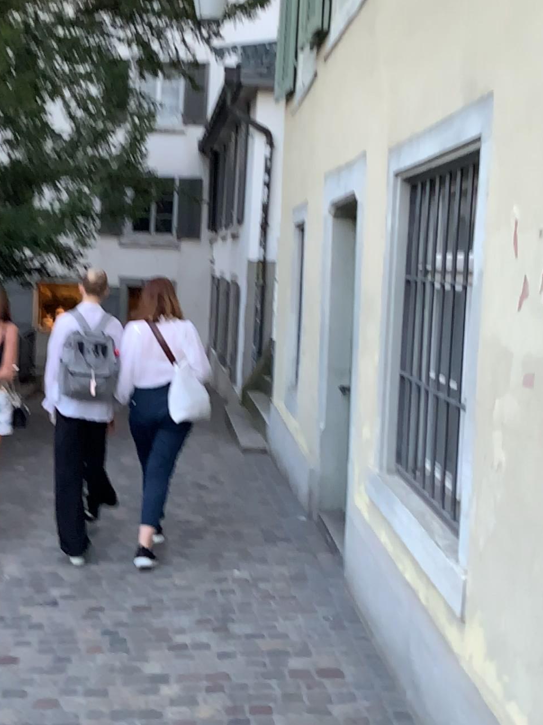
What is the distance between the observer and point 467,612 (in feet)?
9.24

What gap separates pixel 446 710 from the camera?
289 cm

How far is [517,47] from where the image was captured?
2462 millimetres

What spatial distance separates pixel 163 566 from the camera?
16.0 ft

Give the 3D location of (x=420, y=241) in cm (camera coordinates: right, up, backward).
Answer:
(63, 51, -378)

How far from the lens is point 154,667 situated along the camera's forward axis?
3.59 m

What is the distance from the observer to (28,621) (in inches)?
159

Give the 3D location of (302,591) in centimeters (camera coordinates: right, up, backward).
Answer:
(15, -112, -449)

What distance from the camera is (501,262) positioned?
2596 millimetres

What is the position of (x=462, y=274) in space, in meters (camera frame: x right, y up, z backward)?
(0.69, 0.31, -3.23)

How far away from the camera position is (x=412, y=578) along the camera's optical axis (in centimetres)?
343

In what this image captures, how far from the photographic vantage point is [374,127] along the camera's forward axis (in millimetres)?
4397
